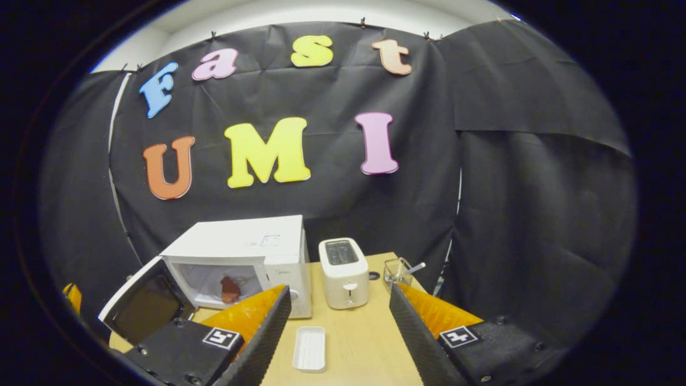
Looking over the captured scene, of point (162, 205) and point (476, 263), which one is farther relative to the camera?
point (476, 263)

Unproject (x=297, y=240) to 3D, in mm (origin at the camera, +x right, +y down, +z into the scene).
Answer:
(-120, 139, 502)

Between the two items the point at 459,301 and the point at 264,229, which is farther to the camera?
the point at 459,301

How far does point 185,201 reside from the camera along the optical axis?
2.381ft

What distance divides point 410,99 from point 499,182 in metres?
0.594

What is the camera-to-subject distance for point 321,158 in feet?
2.801

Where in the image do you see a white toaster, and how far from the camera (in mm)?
[343, 271], 497 mm

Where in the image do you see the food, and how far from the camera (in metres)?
(230, 288), 0.509 metres

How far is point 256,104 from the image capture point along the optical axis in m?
0.751

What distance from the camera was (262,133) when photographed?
2.591ft

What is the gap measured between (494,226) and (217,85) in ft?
4.812

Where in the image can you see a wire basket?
(396, 271)

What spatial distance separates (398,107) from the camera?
0.842m

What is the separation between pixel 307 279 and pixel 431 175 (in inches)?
31.51

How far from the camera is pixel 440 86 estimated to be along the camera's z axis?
2.820 feet

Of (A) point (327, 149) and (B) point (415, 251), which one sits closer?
(A) point (327, 149)

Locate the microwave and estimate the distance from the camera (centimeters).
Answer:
(242,249), 44.3 centimeters

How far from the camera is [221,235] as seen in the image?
0.526 m

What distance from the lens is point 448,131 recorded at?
2.984 ft

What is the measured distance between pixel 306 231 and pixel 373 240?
332 millimetres

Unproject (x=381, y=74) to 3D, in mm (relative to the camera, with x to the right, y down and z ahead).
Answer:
(197, -670, 822)

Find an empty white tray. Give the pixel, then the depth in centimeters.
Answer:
(309, 348), 34.3 centimeters
